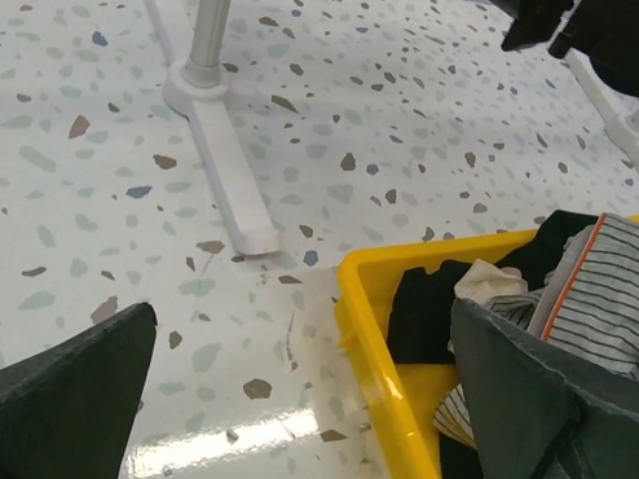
**Question:** please estimate depth for pixel 342,149
**Answer:** 49.8 centimetres.

**Question:** Does pixel 370,250 appear deeper in the image than pixel 496,79? Return a boolean.
**Answer:** False

**Question:** Calculate the distance from pixel 164,203 to pixel 342,149.
**Answer:** 18.6 centimetres.

**Question:** how about pixel 228,194, is it farther than 61 centimetres from the camera
Return a boolean.
**Answer:** False

